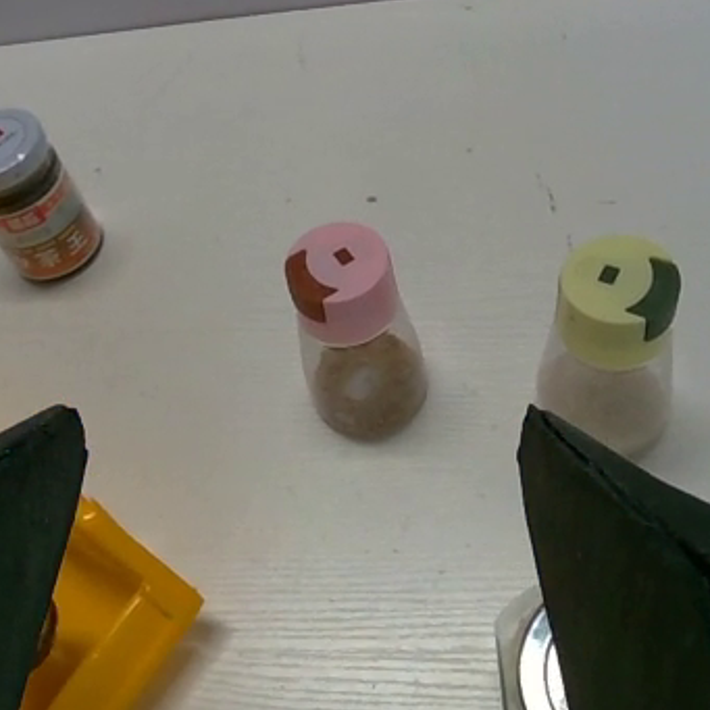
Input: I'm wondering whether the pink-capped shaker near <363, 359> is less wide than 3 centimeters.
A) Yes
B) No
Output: B) No
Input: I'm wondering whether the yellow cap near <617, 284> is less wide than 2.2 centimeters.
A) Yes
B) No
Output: B) No
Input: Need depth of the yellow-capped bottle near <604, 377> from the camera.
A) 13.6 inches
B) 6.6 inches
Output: A) 13.6 inches
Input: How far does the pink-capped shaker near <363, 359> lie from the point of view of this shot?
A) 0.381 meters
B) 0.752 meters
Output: A) 0.381 meters
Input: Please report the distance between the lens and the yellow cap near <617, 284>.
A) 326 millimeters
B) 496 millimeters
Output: A) 326 millimeters
